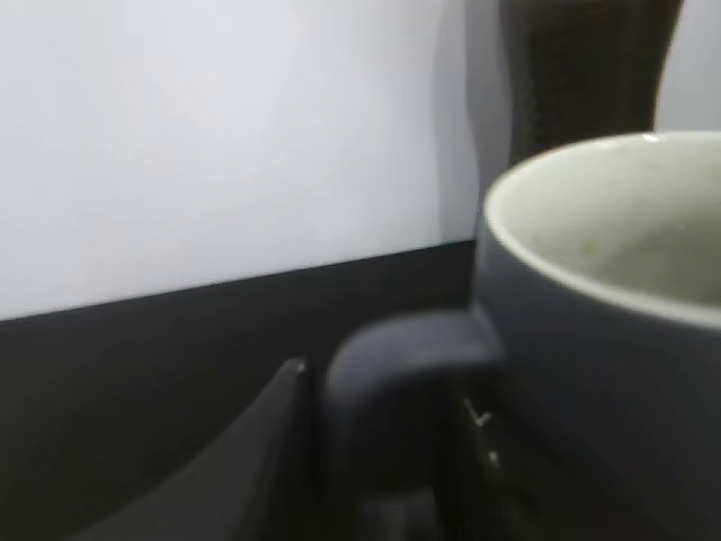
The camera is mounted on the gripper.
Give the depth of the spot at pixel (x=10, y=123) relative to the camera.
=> 231 millimetres
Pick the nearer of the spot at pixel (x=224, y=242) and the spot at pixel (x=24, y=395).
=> the spot at pixel (x=24, y=395)
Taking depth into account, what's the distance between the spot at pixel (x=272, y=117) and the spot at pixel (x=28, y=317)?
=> 150 millimetres
